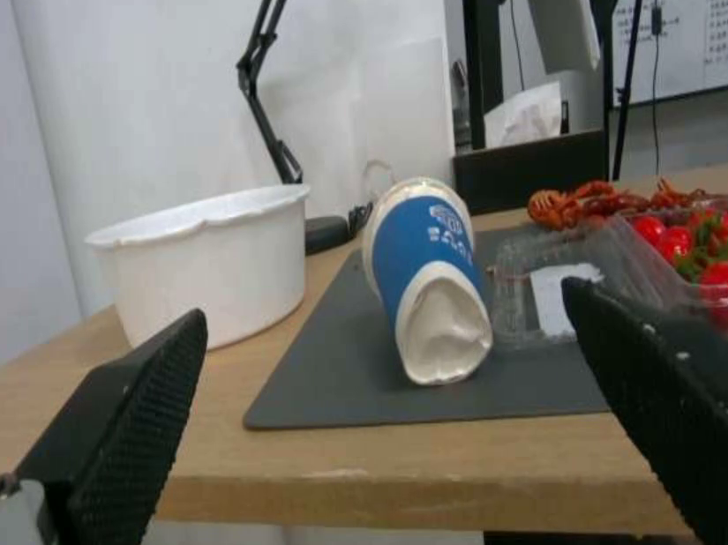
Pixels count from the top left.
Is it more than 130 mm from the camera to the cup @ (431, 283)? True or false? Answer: true
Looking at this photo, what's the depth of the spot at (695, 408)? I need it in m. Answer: about 0.08 m
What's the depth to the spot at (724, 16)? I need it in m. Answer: about 2.25 m
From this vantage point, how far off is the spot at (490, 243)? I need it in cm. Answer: about 55 cm
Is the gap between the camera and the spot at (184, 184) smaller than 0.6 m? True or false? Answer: false
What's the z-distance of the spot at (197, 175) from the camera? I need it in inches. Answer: about 37 in
